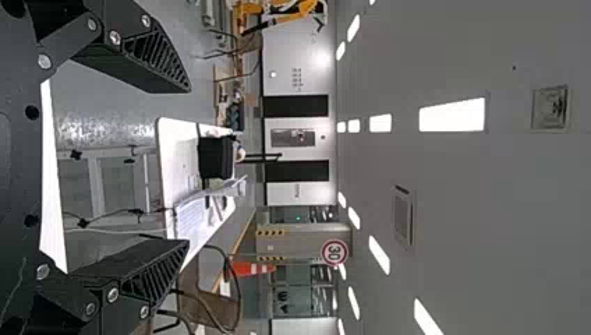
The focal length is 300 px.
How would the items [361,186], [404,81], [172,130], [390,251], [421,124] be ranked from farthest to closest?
[361,186] > [390,251] > [404,81] > [421,124] > [172,130]

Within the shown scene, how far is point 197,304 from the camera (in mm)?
1956

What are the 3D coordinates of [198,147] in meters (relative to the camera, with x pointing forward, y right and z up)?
(1.457, -0.471, 0.091)

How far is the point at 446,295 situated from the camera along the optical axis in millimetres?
3127

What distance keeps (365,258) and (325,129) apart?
12.668 ft

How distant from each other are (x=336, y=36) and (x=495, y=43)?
6.795 metres

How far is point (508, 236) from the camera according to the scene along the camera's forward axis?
2.211 metres

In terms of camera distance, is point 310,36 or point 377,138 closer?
point 377,138

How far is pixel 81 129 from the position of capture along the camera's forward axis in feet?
5.619

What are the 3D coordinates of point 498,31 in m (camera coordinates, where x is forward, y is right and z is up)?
(2.270, 1.535, 1.023)

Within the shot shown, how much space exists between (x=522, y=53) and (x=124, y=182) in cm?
286.6

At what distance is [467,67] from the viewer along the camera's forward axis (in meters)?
2.662

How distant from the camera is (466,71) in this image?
267.9 cm

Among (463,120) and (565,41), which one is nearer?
(565,41)

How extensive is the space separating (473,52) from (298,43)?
656.7cm

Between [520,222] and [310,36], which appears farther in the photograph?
[310,36]

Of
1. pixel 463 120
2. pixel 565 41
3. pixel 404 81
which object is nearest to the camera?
pixel 565 41

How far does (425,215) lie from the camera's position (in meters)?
3.555

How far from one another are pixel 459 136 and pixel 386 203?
229.3 cm

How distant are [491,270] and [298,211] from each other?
6.923 metres

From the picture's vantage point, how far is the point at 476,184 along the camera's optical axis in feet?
8.471

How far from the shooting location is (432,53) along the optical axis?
3.281m

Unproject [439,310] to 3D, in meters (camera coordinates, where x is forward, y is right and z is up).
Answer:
(3.270, 1.568, -1.580)
